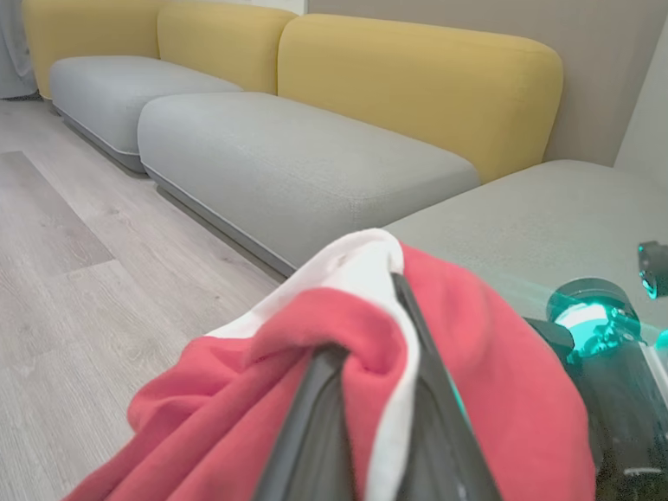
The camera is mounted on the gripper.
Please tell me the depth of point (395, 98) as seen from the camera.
It's about 144 centimeters away.

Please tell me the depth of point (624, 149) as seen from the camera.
It's about 138 centimeters away.

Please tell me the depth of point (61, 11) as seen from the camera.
It's about 232 centimeters away.

